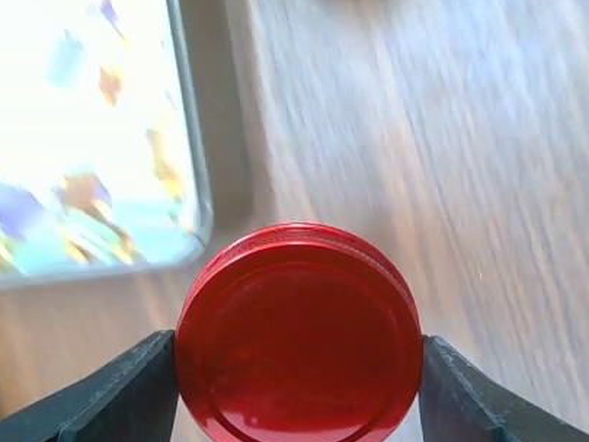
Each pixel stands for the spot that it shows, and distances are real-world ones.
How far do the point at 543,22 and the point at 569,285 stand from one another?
4.36 inches

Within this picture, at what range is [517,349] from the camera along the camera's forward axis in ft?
0.792

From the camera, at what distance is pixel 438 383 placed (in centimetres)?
11.9

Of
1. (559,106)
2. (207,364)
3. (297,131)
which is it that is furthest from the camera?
(297,131)

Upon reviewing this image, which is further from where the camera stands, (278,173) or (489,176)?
(278,173)

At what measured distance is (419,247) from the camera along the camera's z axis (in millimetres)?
249

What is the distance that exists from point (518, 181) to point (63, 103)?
0.212 m

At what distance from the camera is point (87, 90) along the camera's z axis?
273 millimetres

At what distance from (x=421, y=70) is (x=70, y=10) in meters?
0.162

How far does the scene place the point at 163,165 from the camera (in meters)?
0.263

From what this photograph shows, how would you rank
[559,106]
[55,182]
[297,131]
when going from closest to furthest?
[559,106], [297,131], [55,182]

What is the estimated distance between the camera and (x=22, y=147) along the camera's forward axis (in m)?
0.284

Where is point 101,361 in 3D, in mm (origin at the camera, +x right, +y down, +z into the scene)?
(-98, 72, 291)

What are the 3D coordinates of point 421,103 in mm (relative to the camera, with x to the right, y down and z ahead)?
(55, -50, 245)

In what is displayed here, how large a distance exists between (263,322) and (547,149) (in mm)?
160

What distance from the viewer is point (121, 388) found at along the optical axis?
0.339 feet

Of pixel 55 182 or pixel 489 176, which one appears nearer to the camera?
pixel 489 176

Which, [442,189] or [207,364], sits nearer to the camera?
[207,364]

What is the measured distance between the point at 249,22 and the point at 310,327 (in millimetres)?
171

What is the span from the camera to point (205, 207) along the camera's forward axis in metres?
0.262

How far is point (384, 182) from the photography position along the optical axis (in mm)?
251

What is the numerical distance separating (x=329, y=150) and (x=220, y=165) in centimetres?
5.2

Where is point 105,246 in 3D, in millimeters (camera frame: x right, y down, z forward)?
(-92, 13, 283)
